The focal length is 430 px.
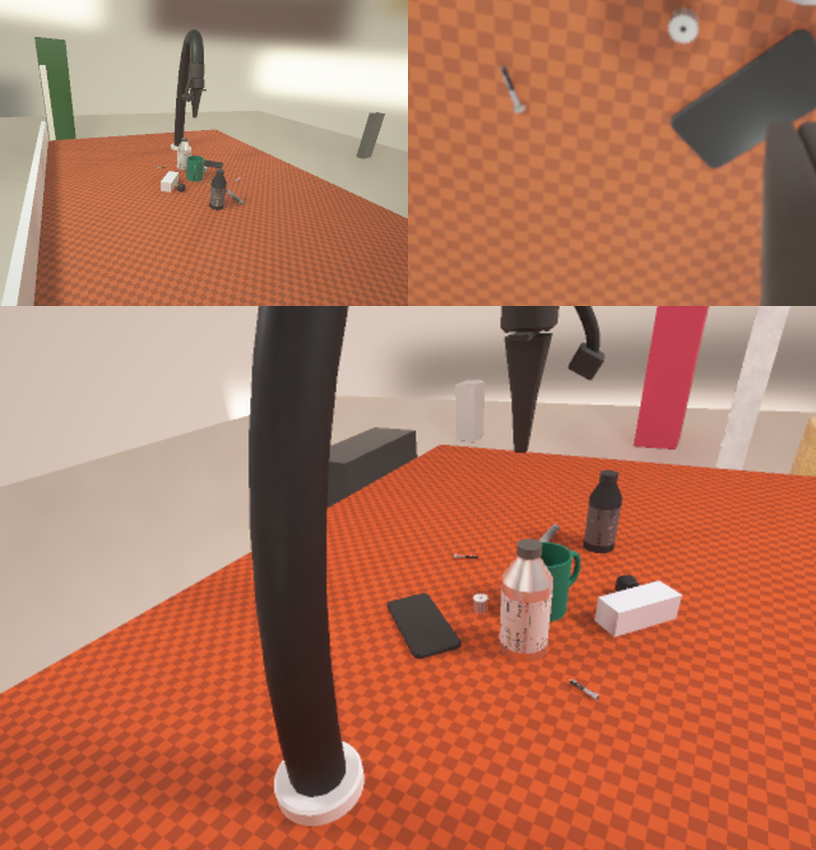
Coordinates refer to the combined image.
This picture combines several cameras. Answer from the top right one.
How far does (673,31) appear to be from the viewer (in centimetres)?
32.3

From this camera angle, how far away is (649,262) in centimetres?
51.0

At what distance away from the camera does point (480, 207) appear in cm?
50.3

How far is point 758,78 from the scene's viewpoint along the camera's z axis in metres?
0.346

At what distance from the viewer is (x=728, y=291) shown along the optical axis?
51.8 cm

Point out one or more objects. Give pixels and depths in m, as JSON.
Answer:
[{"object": "phone", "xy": [758, 99], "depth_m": 0.358}, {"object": "gear", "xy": [684, 25], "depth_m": 0.319}]

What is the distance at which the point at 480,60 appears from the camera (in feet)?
1.305

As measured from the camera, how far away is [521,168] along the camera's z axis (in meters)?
0.461
